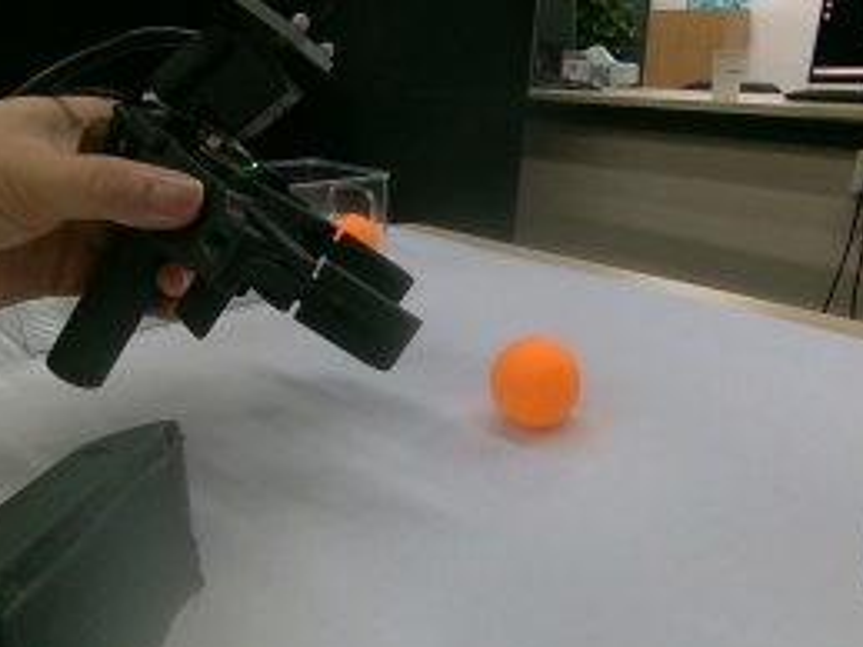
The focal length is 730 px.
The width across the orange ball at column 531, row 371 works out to 38 millimeters.
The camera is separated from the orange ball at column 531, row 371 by 304 millimeters.
